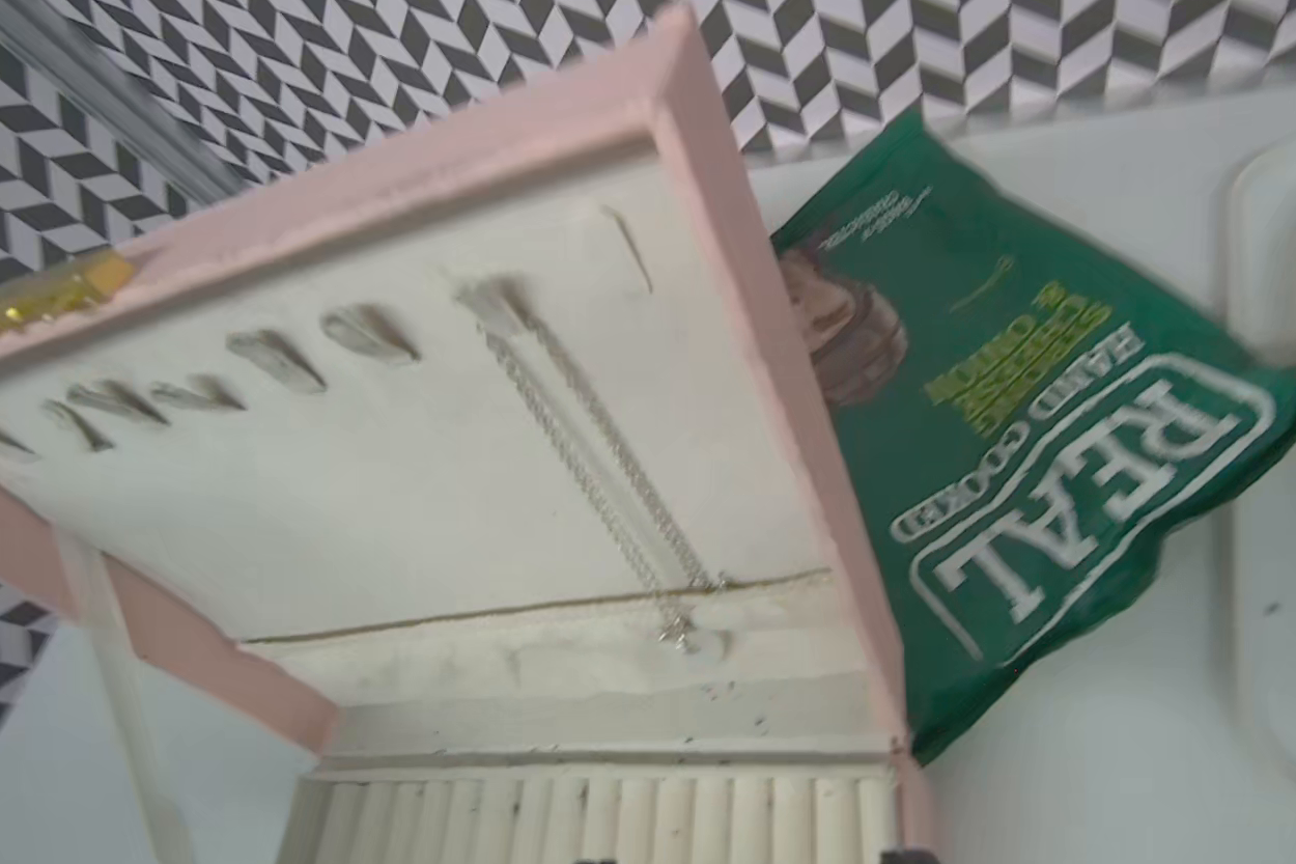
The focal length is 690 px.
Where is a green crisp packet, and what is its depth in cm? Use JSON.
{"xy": [1059, 434], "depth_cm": 27.2}
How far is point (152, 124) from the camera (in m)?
0.546
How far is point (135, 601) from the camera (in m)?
0.226
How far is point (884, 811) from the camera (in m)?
0.196
